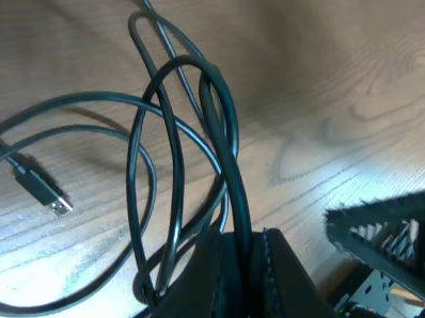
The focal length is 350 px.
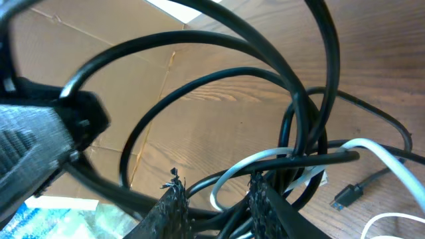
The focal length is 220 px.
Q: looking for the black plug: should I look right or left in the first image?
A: left
